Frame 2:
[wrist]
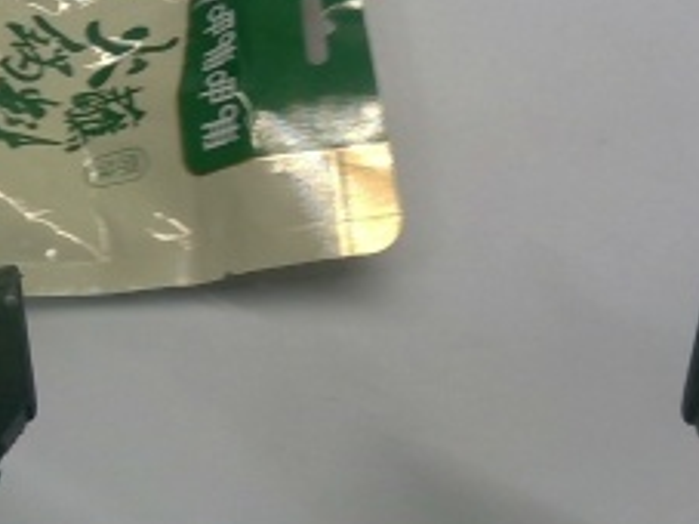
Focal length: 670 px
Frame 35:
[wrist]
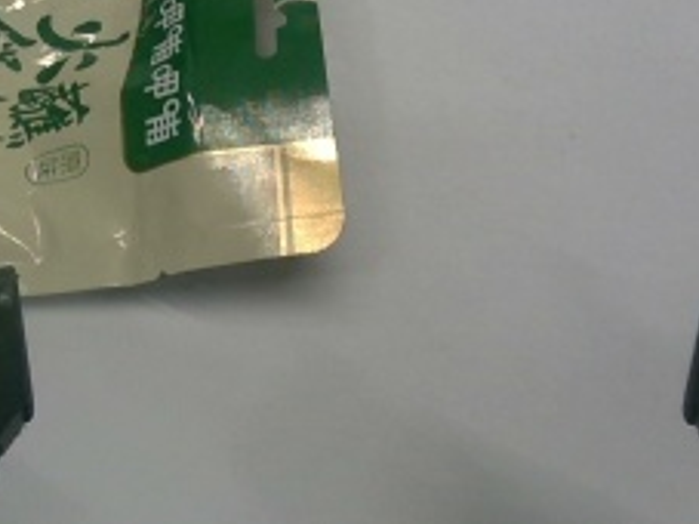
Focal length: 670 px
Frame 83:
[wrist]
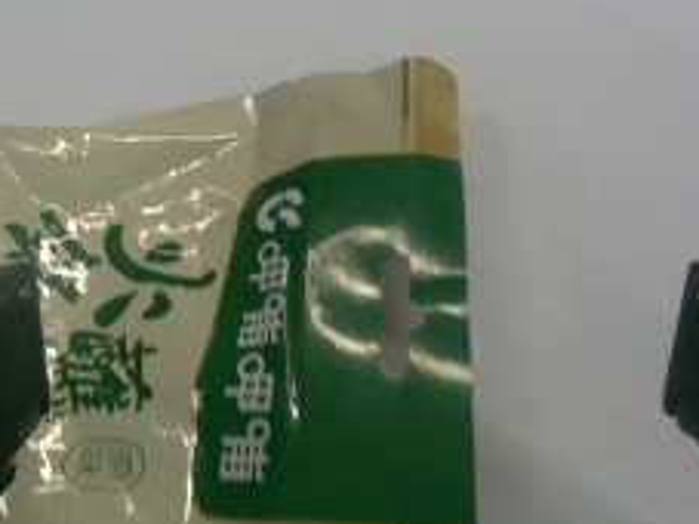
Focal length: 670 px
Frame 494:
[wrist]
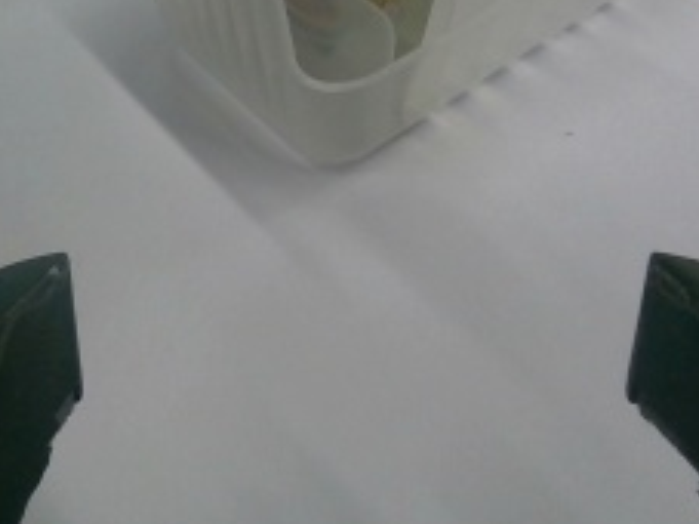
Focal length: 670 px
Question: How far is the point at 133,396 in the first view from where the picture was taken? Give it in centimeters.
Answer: Estimated at 15.0 centimeters.

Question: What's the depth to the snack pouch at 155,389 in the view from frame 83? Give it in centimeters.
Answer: Roughly 12.7 centimeters.

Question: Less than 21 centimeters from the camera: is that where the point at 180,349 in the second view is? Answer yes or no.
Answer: Yes.

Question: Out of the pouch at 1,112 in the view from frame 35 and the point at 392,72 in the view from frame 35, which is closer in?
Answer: The pouch at 1,112 in the view from frame 35, by the look of it.

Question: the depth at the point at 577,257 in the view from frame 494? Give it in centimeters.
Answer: That's 24.8 centimeters.

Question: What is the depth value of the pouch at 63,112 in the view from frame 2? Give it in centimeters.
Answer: It's roughly 17.4 centimeters from the lens.

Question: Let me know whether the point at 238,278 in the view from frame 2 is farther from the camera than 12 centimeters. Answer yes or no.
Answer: Yes.

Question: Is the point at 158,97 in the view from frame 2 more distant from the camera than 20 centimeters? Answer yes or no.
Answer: No.

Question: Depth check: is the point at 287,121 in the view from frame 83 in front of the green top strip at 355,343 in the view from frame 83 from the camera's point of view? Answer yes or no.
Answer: No.

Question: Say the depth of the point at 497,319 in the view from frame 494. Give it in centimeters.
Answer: It's 23.3 centimeters away.

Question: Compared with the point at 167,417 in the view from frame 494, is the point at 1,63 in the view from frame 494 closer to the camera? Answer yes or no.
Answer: No.

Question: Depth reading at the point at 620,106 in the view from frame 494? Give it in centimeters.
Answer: Approximately 29.3 centimeters.

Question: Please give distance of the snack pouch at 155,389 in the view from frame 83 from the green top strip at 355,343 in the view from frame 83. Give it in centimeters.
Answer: The distance is about 4.0 centimeters.

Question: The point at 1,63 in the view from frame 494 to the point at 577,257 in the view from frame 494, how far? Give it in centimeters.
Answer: Just about 26.6 centimeters.

